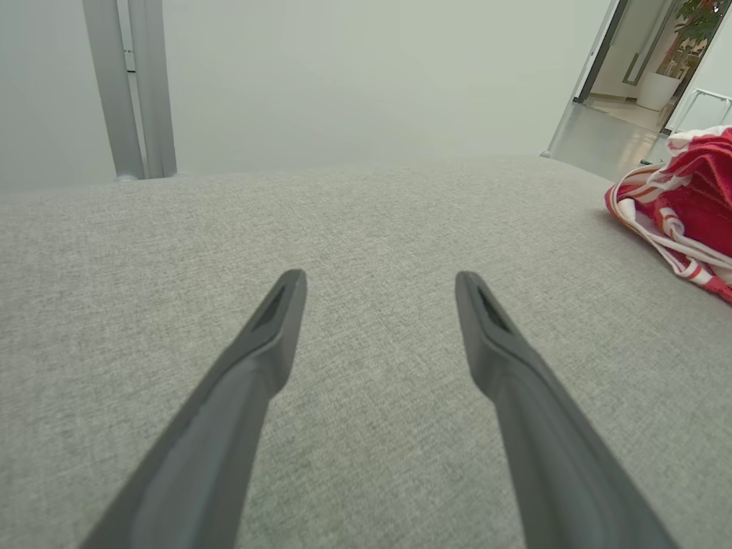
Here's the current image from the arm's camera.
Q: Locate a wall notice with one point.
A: I'd need a view that shows the wall notice, and this one doesn't.
Q: dist the tabletop seen at <377, 214> to the spot at <162, 123>? Tell me briefly.
A: 407 millimeters or so.
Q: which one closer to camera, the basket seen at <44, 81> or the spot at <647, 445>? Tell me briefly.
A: I can't see the basket here.
Q: Where in the image can you see a grey post?
A: <120, 83>
Q: what is distance between the spot at <477, 248> and the spot at <512, 412>
Tell me briefly.
A: Straight line: 180 millimeters.
Q: How far from the camera would you say the spot at <389, 38> is? Tell me briefly.
A: The camera is 595 millimeters from the spot at <389, 38>.
